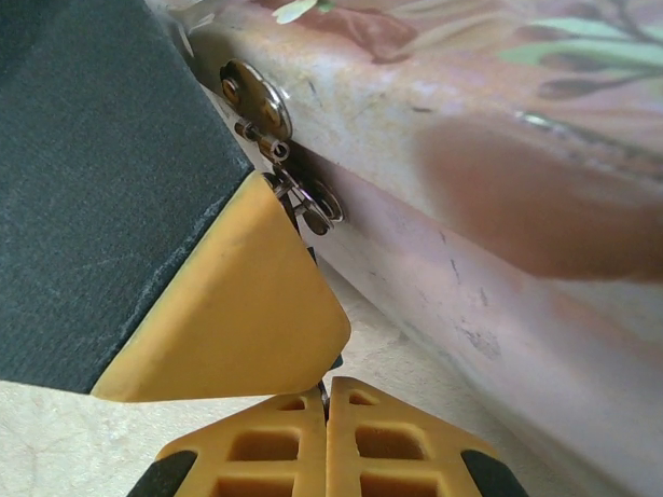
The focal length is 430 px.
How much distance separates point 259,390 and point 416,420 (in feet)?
0.09

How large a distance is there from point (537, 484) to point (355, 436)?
79 mm

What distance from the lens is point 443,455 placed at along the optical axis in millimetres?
63

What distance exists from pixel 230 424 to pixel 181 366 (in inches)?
0.74

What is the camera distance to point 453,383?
0.454ft

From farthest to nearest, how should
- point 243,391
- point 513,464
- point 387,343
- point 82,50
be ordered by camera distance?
point 387,343
point 513,464
point 243,391
point 82,50

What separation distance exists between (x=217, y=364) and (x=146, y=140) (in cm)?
3.4

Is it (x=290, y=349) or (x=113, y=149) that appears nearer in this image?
(x=113, y=149)

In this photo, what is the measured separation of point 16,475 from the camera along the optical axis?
18.0 centimetres

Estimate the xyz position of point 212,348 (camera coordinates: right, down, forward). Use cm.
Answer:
(-1.8, 1.5, 6.3)

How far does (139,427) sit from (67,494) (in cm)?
3.7

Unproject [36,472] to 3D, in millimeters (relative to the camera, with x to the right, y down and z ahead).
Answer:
(-125, 95, 177)

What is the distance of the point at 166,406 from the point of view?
0.561 feet

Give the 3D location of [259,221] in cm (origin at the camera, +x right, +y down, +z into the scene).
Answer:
(-1.0, -0.4, 6.0)

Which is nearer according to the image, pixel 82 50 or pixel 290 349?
pixel 82 50

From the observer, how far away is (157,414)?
0.17 metres

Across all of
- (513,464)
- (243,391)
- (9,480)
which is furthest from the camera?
(9,480)

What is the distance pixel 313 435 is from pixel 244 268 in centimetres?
3.0

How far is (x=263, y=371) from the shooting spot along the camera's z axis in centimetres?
7.2

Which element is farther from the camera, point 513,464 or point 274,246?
point 513,464

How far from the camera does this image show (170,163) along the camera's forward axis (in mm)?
55

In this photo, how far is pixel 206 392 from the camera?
2.57 inches

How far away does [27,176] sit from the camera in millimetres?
50
